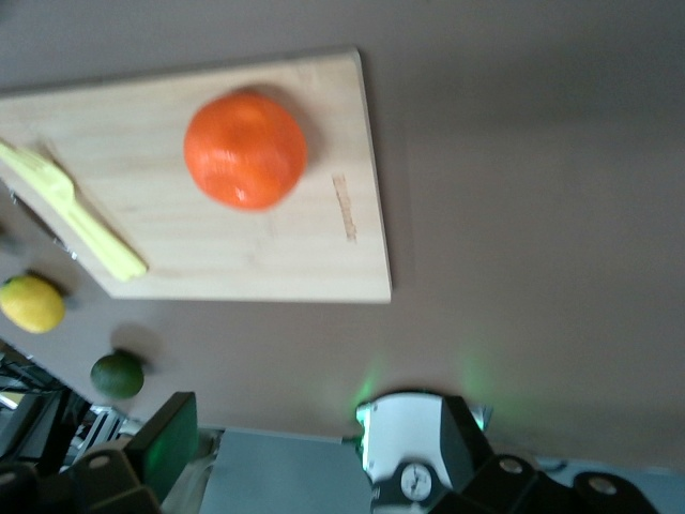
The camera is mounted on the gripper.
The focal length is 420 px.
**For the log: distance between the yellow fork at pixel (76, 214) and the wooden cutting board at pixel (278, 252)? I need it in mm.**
184 millimetres

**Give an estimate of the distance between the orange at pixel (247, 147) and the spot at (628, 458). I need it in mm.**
771 millimetres

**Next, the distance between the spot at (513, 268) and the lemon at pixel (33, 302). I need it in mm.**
535 millimetres

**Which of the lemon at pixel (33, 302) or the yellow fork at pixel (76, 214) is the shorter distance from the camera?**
the yellow fork

